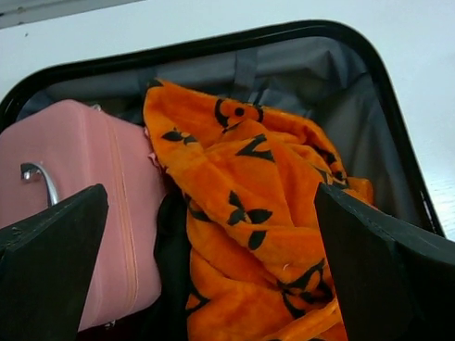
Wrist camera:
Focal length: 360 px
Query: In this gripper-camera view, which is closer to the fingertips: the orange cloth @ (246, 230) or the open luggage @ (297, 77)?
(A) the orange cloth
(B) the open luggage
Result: (A) the orange cloth
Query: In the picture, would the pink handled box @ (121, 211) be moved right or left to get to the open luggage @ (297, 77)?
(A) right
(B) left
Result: (A) right
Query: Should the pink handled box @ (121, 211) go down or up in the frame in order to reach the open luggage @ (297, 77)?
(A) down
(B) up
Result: (B) up
